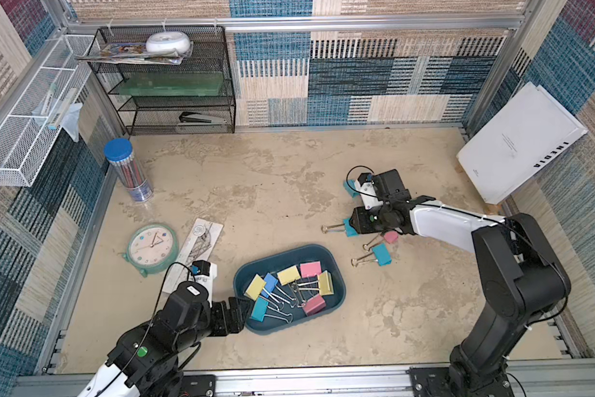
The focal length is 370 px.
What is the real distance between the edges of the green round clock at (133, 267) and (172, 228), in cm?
13.0
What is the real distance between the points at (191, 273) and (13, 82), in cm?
55.8
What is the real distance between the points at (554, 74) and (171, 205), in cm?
104.8
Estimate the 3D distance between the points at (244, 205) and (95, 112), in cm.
55.1
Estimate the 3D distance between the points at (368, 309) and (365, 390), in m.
0.163
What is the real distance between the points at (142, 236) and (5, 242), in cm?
29.0
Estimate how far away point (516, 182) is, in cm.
90.4
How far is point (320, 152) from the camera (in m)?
1.165
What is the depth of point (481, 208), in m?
1.017
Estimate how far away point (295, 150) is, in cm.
117.1
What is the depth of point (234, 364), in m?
0.788
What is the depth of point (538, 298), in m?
0.485
